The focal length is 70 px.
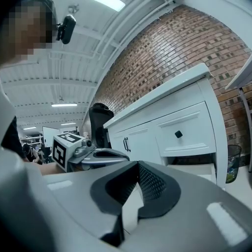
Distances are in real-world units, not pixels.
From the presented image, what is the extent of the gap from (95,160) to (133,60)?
1.515 m

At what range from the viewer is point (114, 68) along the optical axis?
154.1cm

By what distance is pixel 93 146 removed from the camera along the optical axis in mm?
217

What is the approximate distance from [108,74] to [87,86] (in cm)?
128.3

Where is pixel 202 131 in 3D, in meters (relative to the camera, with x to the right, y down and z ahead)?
(0.310, 0.025, 0.206)

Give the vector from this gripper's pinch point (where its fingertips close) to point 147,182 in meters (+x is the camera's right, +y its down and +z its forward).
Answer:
(0.014, 0.021, -0.027)

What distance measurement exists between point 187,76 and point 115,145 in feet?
2.739

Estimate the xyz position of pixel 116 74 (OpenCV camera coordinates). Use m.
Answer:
(-0.236, -1.157, 1.481)

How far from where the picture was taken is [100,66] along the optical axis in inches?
78.59

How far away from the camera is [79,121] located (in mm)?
4838

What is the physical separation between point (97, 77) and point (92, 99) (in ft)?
3.493

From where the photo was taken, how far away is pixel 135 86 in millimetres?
1098

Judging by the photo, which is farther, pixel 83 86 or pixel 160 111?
pixel 83 86

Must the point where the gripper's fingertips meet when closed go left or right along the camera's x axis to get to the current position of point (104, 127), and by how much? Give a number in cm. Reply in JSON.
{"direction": "left", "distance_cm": 26.0}

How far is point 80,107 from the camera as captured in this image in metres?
4.015

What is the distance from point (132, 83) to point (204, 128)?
1199 millimetres

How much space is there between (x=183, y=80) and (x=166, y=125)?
0.736ft

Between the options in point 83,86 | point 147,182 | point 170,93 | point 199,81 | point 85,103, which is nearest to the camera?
point 147,182

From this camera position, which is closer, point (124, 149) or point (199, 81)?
point (199, 81)

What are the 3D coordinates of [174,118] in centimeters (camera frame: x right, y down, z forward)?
(22.9, -3.6, 30.2)

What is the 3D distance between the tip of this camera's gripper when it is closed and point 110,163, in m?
0.071

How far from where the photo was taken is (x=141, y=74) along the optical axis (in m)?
0.970

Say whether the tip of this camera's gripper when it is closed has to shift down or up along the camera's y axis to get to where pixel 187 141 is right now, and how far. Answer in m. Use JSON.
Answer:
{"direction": "down", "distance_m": 0.023}

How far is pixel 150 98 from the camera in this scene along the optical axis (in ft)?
1.195

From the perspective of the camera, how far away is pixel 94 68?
2.057 meters

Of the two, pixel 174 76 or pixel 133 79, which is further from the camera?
pixel 133 79

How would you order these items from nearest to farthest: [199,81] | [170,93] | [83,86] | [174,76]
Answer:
[199,81] → [170,93] → [174,76] → [83,86]
